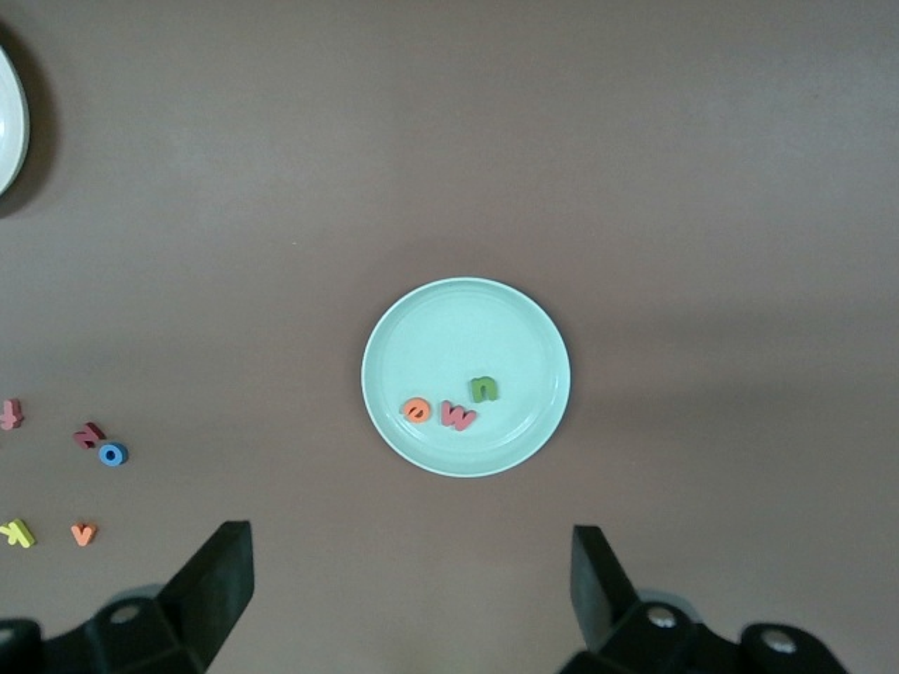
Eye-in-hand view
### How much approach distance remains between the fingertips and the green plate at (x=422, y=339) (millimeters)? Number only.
369

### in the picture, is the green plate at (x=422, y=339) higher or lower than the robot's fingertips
higher

